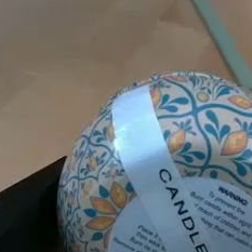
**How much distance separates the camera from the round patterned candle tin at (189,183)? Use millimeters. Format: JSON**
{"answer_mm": 71}

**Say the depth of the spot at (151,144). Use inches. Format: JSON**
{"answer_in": 2.8}

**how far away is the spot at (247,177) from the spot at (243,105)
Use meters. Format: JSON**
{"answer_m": 0.016}

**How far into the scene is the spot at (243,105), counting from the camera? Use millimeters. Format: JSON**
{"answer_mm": 75}

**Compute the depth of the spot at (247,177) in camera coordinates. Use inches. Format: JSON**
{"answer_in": 2.7}

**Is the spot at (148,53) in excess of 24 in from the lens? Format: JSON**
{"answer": false}

